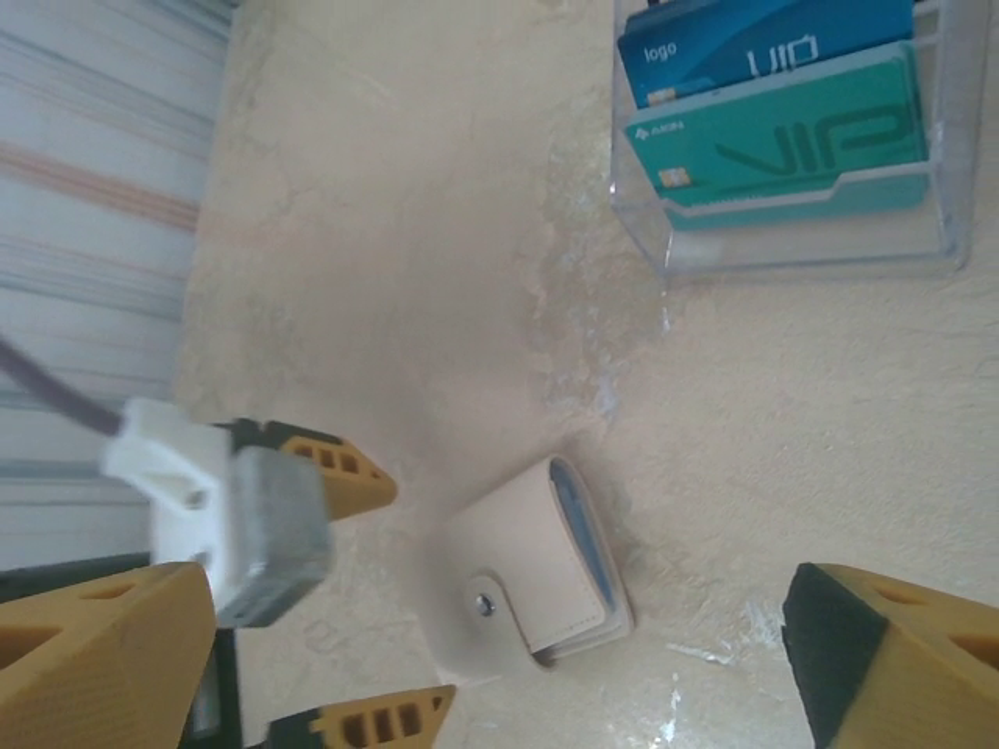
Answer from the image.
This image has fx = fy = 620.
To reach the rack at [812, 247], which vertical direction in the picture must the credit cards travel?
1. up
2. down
2
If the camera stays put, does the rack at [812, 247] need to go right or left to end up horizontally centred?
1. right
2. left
2
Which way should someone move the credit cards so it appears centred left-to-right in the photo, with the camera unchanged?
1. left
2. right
1
